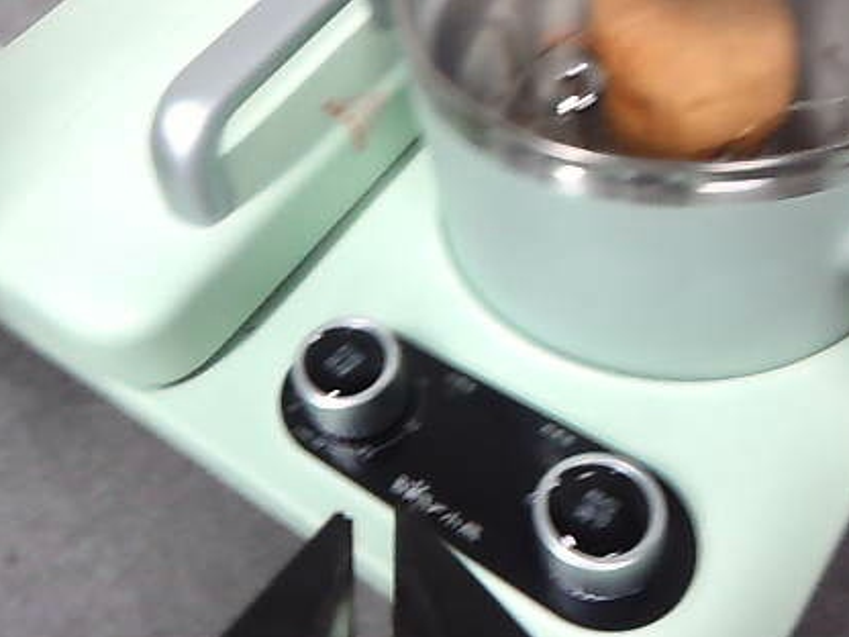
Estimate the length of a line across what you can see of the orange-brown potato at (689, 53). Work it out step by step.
True size ≈ 5.3 cm
Opposite edges: (596, 53), (796, 53)
Size in the image = 796 - 596 = 200 px
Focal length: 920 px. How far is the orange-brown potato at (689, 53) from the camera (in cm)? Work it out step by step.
Depth = focal length * true size / size in the image = 920 * 5.3 / 200 = 24.4 cm
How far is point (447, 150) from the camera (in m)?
0.253
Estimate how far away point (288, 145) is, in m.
0.312
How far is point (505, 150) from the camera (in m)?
0.228
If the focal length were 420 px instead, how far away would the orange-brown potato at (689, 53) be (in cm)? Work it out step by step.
Depth = focal length * true size / size in the image = 420 * 5.3 / 200 = 11.1 cm
